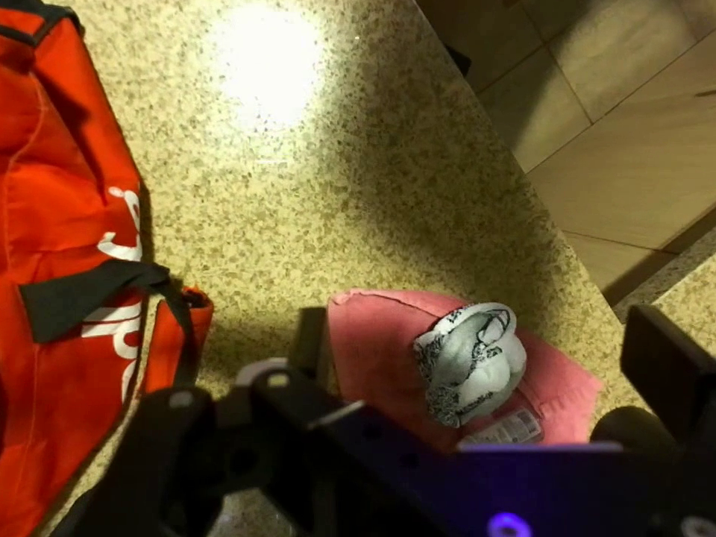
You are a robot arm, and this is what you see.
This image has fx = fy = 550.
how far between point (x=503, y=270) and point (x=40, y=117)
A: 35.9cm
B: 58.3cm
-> A
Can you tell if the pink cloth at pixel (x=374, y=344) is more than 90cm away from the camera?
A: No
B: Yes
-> A
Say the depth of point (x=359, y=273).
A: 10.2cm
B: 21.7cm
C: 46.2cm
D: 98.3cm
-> C
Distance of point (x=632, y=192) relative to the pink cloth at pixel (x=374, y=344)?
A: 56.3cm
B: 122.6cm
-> A
